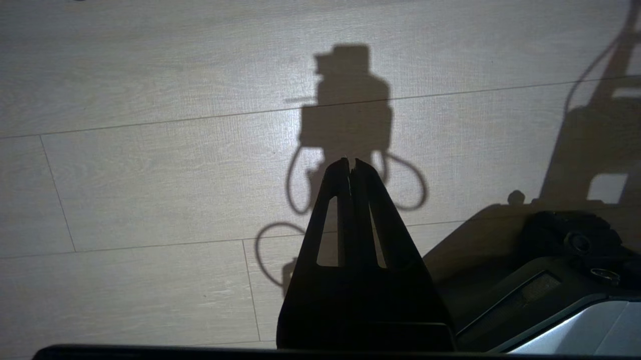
### What's the depth of the spot at [529, 344] in this frame in centimetres? Answer in JSON.
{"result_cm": 28.4}

### In three-dimensional space, how far apart are the spot at [273, 32] and the spot at [137, 34] in centimetres? Answer in JSON.
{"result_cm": 19.1}

### Kindly provide the distance between the spot at [529, 344] and the spot at [432, 63]. Use centimetres. Answer in JSON.
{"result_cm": 35.4}

